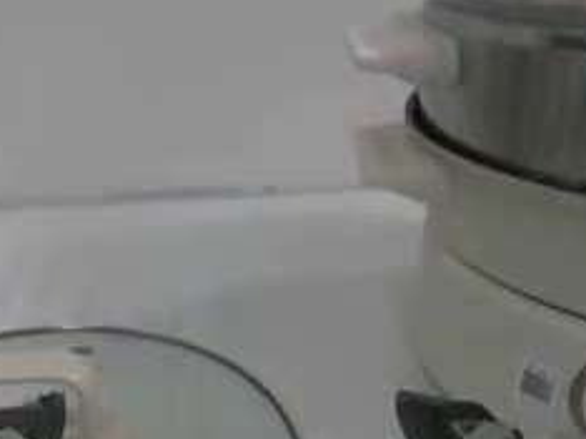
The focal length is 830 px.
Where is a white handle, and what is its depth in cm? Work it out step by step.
Pixel: (401, 51)
Edge pixels: (349, 47), (454, 47)
Apparent span = 454 - 349 = 105 px
True span: about 4.8 cm
Depth = focal length * true span / apparent span = 830 * 4.8 / 105 = 37.9 cm
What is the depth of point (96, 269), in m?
0.623
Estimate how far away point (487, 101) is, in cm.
35.7
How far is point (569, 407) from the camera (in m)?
0.359
